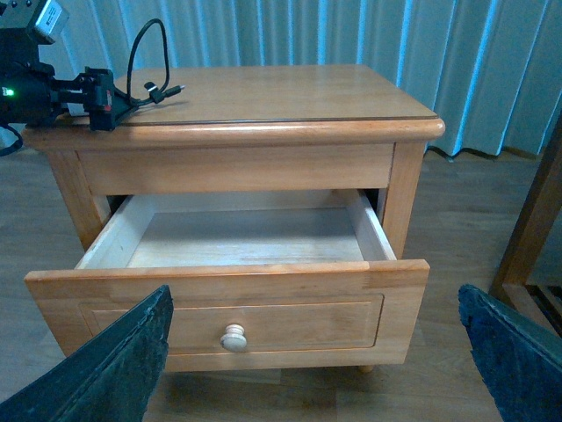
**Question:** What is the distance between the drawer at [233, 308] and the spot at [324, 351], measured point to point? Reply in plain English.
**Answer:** Looks like 11.4 centimeters.

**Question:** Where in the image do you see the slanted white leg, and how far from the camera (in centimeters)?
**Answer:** I don't see a slanted white leg.

